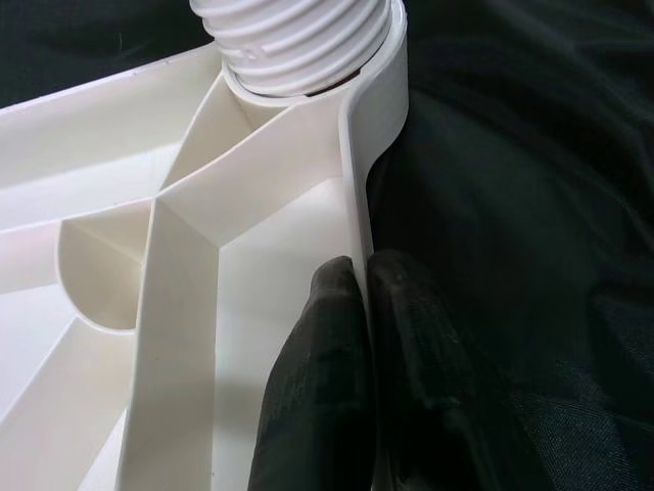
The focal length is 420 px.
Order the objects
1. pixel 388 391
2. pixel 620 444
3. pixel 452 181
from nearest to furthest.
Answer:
1. pixel 388 391
2. pixel 620 444
3. pixel 452 181

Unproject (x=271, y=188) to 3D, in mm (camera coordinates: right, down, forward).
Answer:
(-19, -18, 135)

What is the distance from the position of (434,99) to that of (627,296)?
77 millimetres

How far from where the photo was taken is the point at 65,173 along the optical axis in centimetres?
19.1

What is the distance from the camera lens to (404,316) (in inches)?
2.49

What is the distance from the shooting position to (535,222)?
10.9 centimetres

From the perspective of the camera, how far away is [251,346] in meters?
0.13

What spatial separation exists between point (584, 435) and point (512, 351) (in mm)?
21

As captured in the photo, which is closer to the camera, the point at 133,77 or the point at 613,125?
the point at 613,125

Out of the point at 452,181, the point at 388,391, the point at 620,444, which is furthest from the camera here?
the point at 452,181

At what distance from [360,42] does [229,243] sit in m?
0.08

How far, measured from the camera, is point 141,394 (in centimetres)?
9.7

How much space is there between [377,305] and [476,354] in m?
0.02

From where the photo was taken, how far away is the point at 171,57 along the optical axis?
0.15 m

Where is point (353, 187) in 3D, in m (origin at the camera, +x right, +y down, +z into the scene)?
(0.006, -0.014, 0.102)

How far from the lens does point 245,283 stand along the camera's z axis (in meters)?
0.14

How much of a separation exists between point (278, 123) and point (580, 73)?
0.09 m

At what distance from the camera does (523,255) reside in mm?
107

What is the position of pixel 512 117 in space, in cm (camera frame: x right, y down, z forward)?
(5.5, -3.8, 12.4)

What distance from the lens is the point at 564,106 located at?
120 millimetres

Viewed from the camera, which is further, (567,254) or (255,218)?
(255,218)

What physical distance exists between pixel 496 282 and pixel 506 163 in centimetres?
3.6

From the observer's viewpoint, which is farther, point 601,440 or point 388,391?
point 601,440
